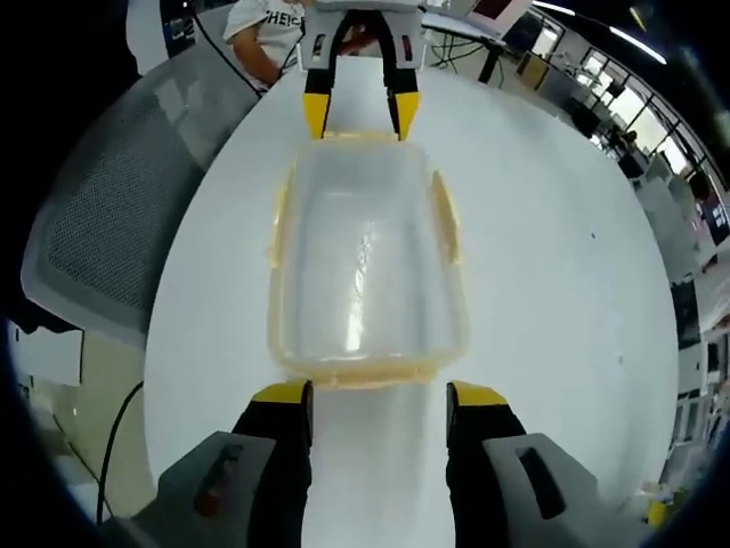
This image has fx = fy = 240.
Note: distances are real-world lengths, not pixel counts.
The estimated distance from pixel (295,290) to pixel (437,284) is 12.5 cm.
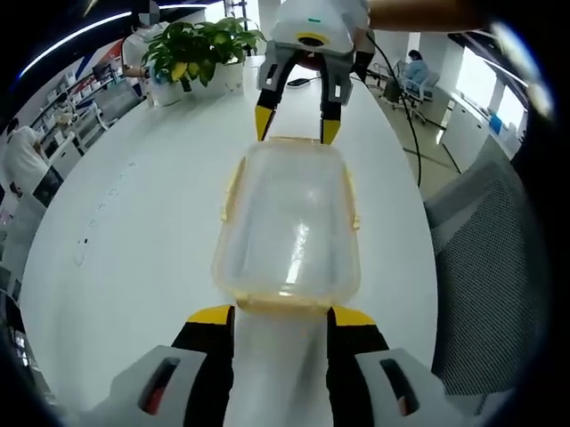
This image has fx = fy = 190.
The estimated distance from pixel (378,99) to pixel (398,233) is 368.4 cm.
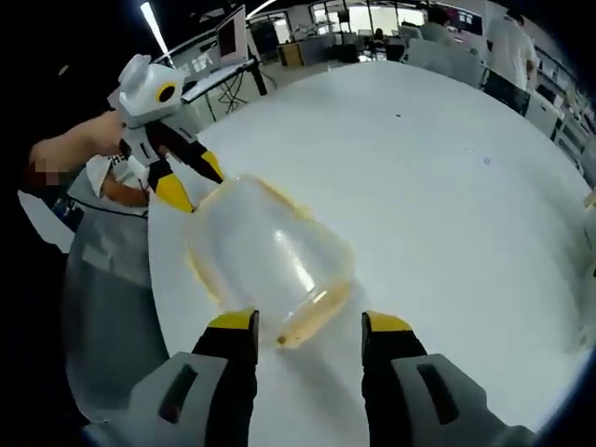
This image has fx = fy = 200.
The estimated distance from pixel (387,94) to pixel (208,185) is 52.1 cm.
